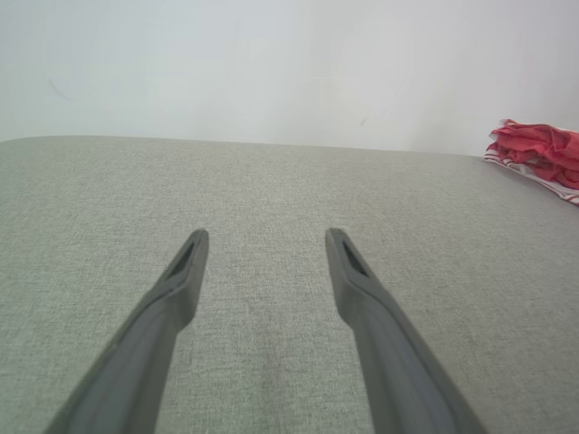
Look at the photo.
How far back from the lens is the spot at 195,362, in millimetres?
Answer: Looking through the camera, the spot at 195,362 is about 149 millimetres away.
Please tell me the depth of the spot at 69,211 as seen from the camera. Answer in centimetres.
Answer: The camera is separated from the spot at 69,211 by 22.1 centimetres.
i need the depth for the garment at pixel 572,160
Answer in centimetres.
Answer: The garment at pixel 572,160 appears at a camera distance of 36.0 centimetres.
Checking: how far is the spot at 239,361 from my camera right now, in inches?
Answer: The camera is separated from the spot at 239,361 by 6.1 inches.
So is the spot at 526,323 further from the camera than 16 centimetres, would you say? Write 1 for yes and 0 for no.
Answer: 1
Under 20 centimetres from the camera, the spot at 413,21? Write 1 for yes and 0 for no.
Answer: 0
